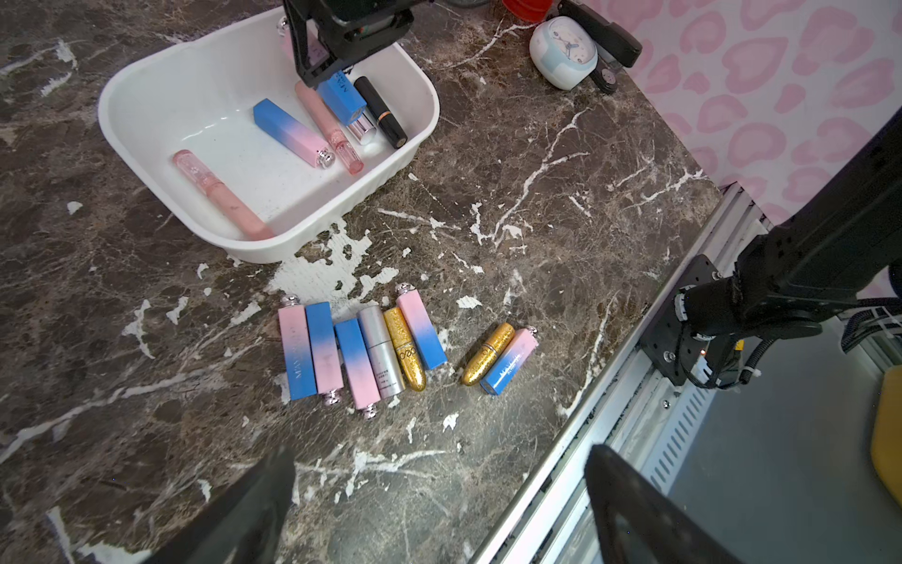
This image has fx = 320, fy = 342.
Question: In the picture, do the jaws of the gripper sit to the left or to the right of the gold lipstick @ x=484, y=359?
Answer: left

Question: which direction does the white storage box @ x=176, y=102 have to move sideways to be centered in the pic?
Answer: right

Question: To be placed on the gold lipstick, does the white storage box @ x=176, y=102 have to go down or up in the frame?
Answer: down

